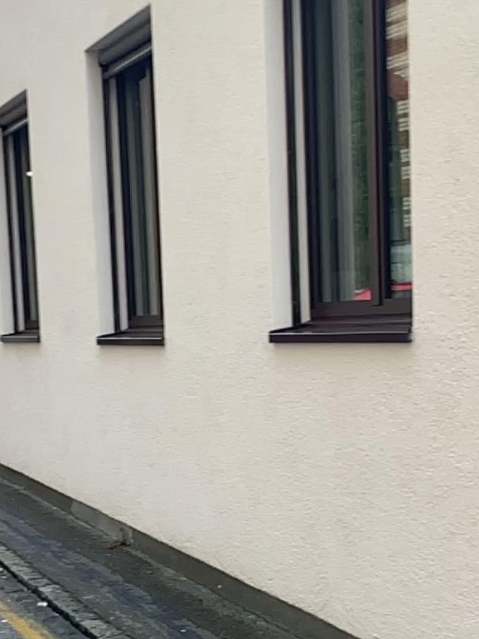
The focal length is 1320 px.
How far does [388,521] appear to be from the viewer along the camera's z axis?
16.2 ft

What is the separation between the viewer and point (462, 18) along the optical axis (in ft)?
14.4

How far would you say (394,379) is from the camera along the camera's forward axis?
4886mm

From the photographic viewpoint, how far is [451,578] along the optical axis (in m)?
4.55
